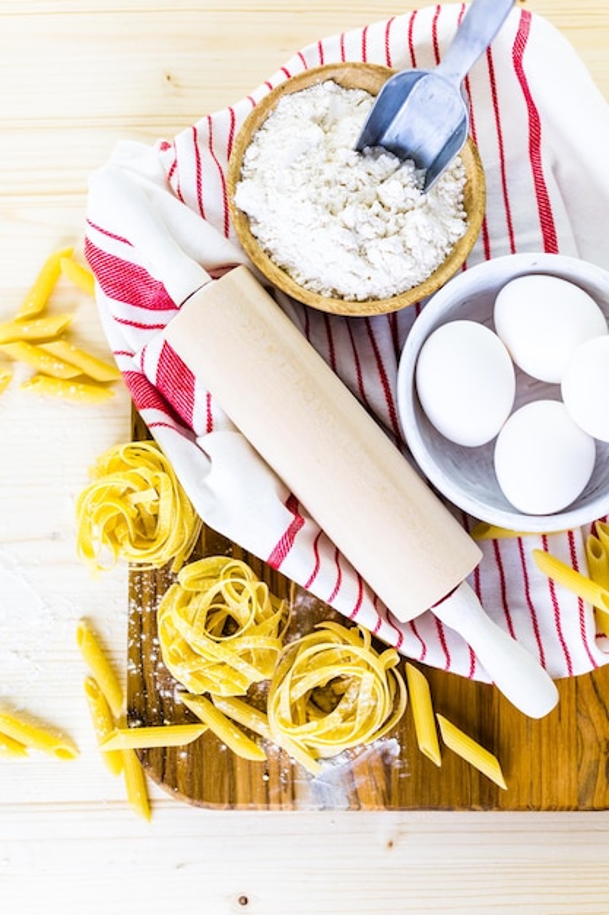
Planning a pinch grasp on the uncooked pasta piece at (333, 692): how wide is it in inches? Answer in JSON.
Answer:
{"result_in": 2.8}
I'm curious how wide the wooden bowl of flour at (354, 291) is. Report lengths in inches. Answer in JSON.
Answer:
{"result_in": 4.6}
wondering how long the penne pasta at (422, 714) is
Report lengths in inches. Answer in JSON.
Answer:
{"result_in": 2.0}
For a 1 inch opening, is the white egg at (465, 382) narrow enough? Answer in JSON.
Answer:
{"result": false}
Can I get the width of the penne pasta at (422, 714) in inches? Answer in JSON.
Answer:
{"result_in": 0.4}
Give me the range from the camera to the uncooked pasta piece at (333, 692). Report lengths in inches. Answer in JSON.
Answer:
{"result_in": 29.8}
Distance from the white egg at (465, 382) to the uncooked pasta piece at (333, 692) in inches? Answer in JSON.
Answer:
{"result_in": 6.7}
